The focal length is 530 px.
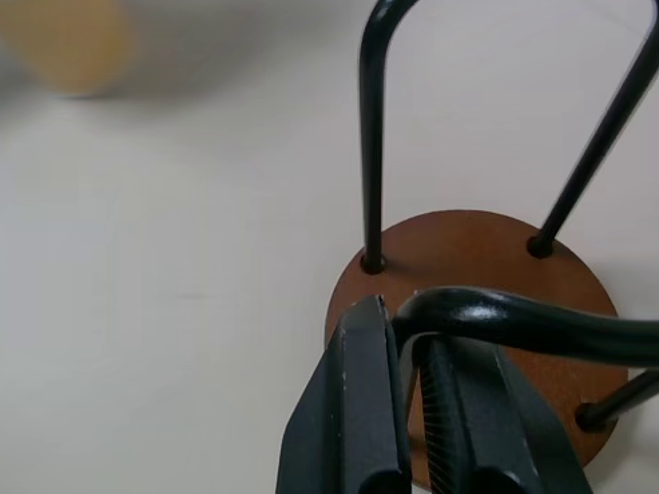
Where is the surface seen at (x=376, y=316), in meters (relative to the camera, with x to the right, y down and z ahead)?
(0.007, 0.011, 0.081)

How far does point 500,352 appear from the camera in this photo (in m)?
0.075

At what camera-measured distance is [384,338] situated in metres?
0.076

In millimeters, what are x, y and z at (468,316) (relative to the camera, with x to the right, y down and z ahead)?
(19, 10, 72)

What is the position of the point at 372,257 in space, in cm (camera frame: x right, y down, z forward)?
(1.3, 0.3, 16.3)

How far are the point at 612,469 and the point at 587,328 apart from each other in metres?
0.126

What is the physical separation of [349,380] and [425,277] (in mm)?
103

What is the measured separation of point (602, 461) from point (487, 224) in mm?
83

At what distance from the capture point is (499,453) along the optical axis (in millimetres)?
62

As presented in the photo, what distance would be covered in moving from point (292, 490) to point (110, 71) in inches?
10.95

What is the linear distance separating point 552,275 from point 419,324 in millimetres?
104

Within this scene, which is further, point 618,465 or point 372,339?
point 618,465

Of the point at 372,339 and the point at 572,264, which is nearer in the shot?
the point at 372,339

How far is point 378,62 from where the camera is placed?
0.328 ft

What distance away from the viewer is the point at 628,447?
164mm

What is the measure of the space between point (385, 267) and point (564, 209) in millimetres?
57

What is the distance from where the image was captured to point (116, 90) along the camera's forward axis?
0.289 meters

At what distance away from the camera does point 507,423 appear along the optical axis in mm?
64

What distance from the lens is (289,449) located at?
0.066 meters

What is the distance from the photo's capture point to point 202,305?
0.218 m
